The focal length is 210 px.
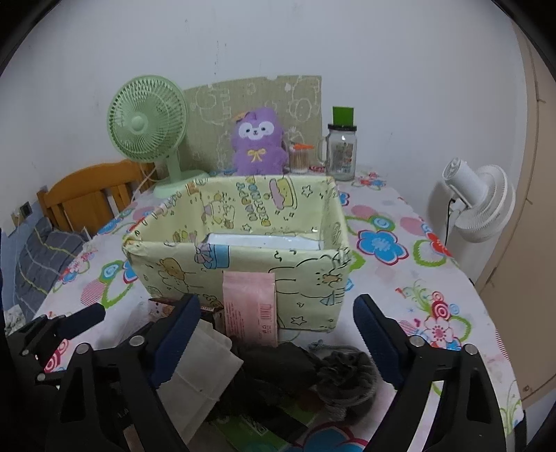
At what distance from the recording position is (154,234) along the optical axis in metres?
0.197

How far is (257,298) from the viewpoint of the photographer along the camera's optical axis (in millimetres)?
142

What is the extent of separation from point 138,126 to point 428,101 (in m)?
0.807

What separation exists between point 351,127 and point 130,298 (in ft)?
1.724

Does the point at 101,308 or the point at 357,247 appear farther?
the point at 357,247

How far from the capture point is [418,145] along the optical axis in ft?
1.772

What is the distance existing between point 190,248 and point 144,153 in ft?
1.311

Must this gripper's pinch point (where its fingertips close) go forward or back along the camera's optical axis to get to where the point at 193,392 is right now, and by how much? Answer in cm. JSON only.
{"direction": "back", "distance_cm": 3.7}

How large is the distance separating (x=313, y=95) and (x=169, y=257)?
0.567 m

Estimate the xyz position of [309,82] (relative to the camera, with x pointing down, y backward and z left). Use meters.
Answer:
(-0.428, -0.473, -0.091)

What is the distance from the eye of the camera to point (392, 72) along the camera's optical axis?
0.417m

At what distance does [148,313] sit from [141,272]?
0.039 m

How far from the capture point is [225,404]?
10.2cm

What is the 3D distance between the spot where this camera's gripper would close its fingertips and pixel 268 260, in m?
0.024

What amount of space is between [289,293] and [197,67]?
0.650 metres

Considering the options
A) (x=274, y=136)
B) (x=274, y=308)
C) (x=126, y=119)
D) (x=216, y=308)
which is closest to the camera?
(x=274, y=308)

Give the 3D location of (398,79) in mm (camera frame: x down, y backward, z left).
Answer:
(-471, -428, -362)

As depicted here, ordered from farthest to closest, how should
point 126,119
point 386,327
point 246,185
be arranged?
point 126,119
point 246,185
point 386,327

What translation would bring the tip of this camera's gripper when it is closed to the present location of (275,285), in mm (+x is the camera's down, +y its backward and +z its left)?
(-2, -22, 2)

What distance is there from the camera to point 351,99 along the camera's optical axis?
1.609ft

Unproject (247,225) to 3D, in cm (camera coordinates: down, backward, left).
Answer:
(-1.7, -29.3, 4.0)

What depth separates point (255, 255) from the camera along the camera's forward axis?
0.452 feet

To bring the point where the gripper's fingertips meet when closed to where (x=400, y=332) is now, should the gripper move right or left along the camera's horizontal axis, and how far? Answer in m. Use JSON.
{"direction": "right", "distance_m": 0.050}

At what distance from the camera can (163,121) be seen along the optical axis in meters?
0.354

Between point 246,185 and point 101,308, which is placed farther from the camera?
point 246,185

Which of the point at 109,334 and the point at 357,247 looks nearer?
the point at 109,334

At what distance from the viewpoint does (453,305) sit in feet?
0.589
